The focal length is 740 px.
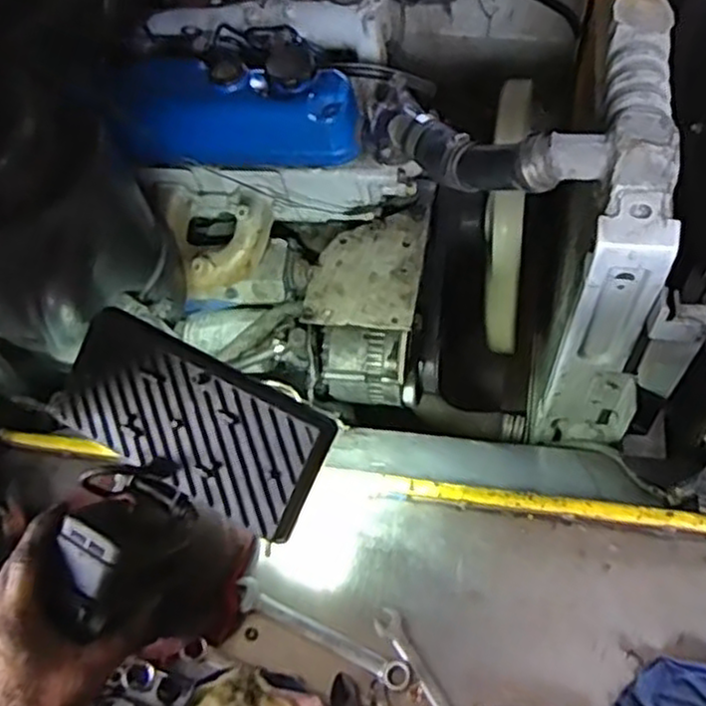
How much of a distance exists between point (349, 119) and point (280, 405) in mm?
472

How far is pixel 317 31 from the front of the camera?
1.061 meters

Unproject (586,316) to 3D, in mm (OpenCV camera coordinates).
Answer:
(255, -40, 791)

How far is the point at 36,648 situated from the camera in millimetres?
513

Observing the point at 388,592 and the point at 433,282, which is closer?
the point at 388,592

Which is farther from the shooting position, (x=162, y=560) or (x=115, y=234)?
(x=115, y=234)

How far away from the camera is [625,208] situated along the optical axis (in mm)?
686

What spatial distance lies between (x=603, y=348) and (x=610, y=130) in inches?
10.13

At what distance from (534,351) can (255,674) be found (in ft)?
2.752

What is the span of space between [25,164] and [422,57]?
79.6cm

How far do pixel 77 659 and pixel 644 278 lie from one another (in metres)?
0.593

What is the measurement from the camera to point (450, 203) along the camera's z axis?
1.072 meters

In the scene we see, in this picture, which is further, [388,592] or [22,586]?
[388,592]

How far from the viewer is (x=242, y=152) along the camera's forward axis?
37.94 inches

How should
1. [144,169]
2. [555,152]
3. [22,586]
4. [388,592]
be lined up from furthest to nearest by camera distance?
[144,169]
[555,152]
[388,592]
[22,586]

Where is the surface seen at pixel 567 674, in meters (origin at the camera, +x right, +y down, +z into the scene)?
(0.170, 0.255, 0.578)

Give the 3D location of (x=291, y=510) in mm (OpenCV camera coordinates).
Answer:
(-45, 116, 551)

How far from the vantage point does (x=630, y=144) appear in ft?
2.258

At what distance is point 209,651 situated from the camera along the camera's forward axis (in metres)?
0.628

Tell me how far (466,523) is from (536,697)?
0.149 m

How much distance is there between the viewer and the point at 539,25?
49.25 inches

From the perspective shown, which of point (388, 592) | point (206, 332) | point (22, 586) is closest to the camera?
point (22, 586)

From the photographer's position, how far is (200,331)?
1151 mm
